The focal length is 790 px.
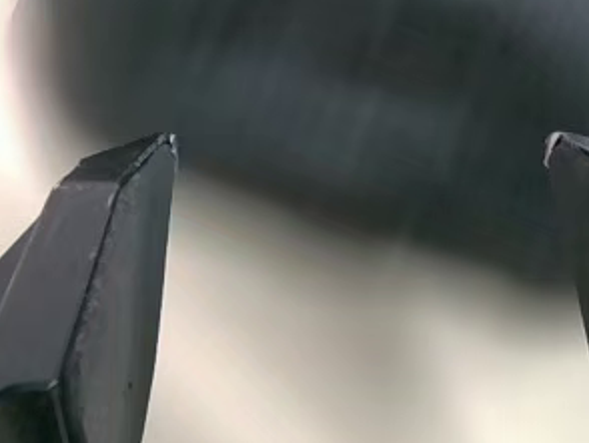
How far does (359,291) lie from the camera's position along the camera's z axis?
0.14 metres

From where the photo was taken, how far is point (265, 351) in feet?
0.43

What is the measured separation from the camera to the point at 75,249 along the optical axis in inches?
2.77

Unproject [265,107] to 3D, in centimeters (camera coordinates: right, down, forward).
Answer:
(-0.5, -2.0, 13.5)

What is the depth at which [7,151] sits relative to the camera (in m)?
0.14

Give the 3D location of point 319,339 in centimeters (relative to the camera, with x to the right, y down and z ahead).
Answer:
(0.4, 1.9, 13.5)

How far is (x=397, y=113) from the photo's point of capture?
13.1 centimetres

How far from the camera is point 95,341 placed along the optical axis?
67mm

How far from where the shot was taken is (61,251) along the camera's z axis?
0.230ft

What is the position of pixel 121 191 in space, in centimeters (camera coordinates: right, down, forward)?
(-1.7, -0.3, 7.7)

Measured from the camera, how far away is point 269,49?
0.438 feet

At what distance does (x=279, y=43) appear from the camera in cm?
13.3
